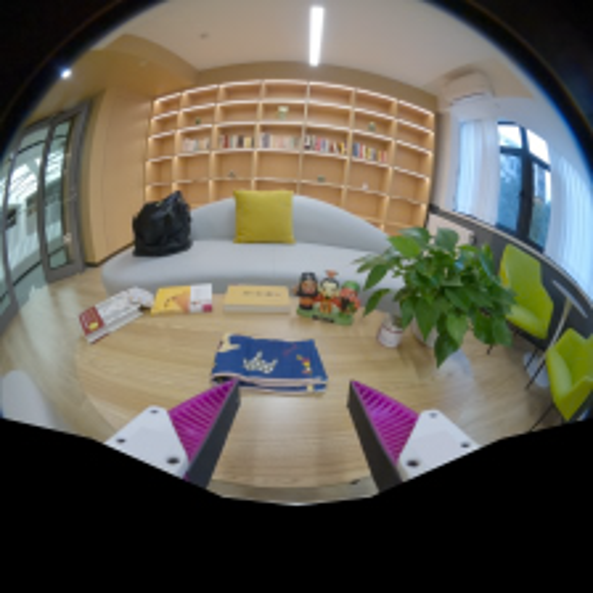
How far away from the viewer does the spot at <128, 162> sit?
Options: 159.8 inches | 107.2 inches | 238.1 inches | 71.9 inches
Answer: 71.9 inches
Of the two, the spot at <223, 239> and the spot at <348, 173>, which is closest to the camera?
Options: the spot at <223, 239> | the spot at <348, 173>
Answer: the spot at <223, 239>
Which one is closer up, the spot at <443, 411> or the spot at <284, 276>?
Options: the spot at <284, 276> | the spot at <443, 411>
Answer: the spot at <443, 411>
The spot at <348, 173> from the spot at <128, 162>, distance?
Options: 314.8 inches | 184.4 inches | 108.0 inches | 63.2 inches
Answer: 108.0 inches
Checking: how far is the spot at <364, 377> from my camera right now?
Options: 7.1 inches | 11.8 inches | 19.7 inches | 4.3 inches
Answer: 19.7 inches
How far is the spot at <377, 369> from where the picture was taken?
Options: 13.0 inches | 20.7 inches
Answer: 20.7 inches
